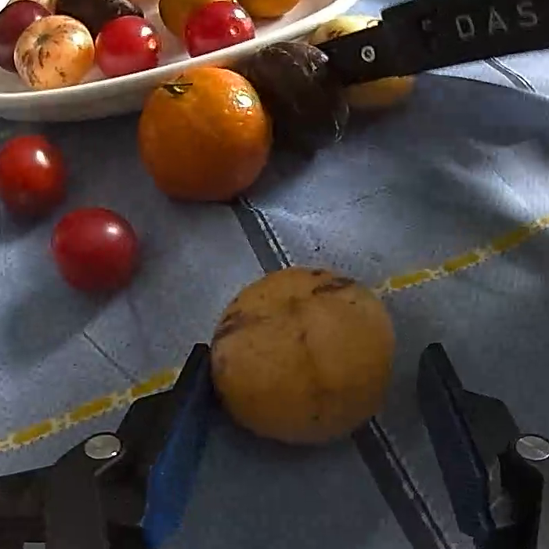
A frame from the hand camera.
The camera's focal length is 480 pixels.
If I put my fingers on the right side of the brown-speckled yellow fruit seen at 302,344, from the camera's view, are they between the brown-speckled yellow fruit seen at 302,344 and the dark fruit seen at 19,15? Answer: no
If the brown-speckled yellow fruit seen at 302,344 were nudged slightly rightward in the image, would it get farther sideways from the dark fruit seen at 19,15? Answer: yes
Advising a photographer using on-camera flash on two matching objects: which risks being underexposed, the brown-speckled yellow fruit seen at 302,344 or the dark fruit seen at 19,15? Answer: the dark fruit
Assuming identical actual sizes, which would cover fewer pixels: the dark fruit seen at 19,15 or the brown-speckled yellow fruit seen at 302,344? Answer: the dark fruit
